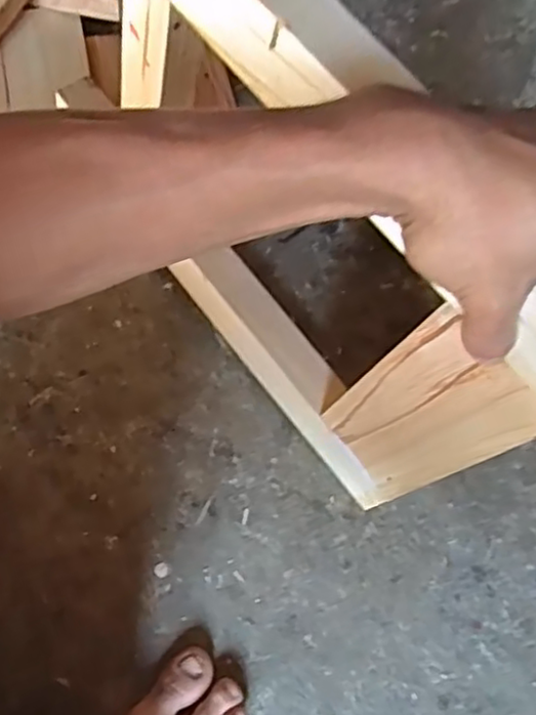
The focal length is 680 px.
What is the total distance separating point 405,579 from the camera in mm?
551

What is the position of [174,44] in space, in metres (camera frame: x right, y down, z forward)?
(-0.059, -0.188, 0.421)

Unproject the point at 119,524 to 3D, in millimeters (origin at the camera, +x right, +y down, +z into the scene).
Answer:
(-121, 136, 531)

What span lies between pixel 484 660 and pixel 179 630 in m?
0.235

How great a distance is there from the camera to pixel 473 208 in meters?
0.267

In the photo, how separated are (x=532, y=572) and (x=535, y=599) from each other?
2.1 cm

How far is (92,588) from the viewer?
51.0cm

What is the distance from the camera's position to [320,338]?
0.622 m

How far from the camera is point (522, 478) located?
0.603 meters

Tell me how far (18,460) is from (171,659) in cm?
19.8

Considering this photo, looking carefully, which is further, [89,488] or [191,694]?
[89,488]

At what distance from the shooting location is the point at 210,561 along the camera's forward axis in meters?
0.529

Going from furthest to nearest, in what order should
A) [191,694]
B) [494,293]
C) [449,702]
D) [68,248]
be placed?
[449,702] → [191,694] → [494,293] → [68,248]

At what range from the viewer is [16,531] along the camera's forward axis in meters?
0.515

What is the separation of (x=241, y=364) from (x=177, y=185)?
1.166 ft

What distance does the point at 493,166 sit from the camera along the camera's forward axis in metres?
0.263

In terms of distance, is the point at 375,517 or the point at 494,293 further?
the point at 375,517

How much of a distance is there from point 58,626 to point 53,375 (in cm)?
20.6

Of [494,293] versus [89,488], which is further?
[89,488]

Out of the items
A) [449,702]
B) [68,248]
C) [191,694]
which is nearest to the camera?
[68,248]

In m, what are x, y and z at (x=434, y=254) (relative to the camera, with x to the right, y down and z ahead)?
(0.064, -0.040, 0.285)

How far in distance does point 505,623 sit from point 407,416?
9.03 inches

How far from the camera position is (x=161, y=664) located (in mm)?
491
